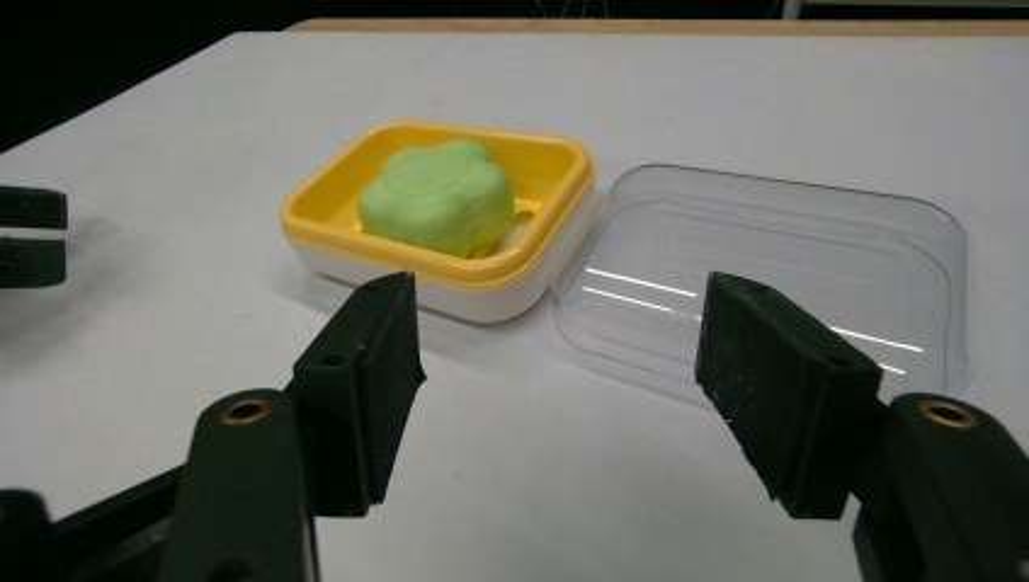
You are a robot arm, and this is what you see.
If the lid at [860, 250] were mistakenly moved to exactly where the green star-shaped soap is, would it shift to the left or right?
left

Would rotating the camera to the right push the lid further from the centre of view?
no

